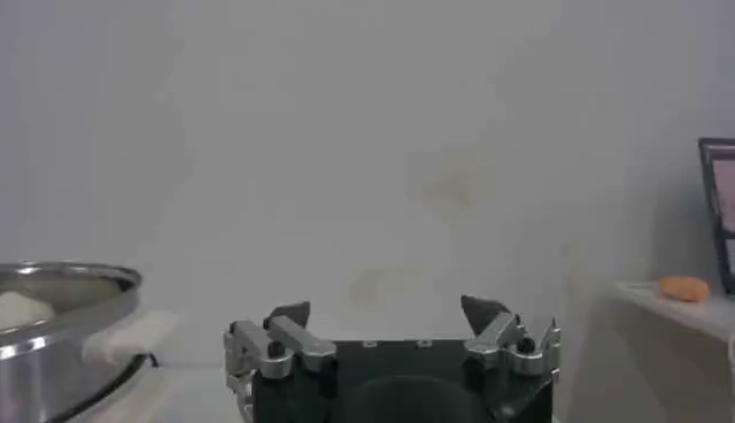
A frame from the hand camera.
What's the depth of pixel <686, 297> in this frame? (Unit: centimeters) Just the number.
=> 54
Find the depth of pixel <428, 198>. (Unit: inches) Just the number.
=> 25
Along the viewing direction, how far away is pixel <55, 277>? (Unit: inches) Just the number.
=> 17
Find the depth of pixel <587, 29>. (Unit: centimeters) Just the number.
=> 63
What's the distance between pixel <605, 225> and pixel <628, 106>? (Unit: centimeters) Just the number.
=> 21
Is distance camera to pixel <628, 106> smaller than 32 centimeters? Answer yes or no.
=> no
